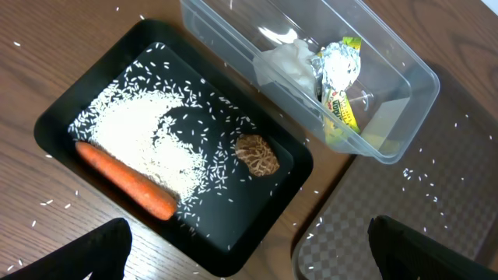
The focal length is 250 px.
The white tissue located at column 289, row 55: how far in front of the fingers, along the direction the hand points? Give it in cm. 28.7 centimeters
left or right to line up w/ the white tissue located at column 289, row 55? right
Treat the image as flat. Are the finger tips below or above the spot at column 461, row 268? above
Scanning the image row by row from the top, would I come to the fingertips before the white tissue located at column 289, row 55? no
